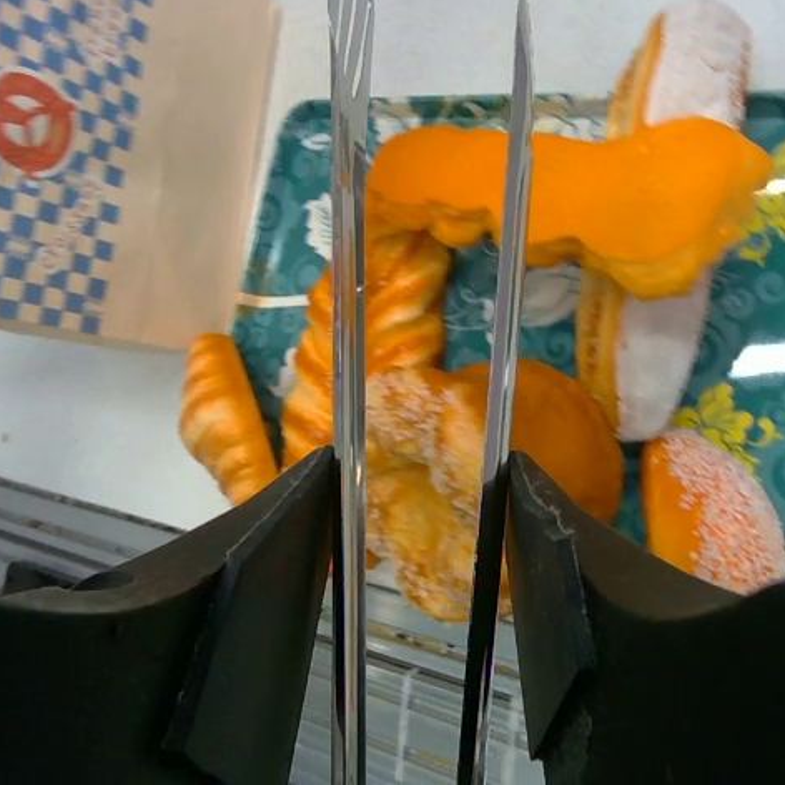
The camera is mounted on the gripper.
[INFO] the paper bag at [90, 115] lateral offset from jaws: Left by 21cm
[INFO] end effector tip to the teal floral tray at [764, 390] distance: 23cm
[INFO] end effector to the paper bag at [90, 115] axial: 29cm
